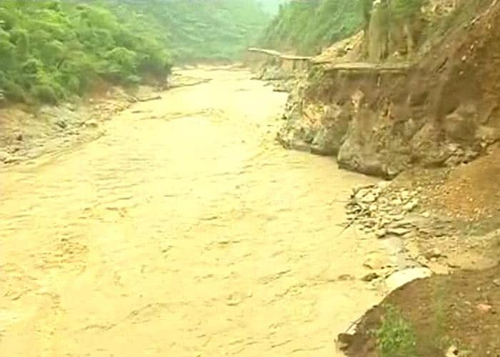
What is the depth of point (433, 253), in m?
13.852
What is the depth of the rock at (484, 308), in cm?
986.7
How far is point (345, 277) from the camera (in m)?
13.328
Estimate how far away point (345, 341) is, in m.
10.652
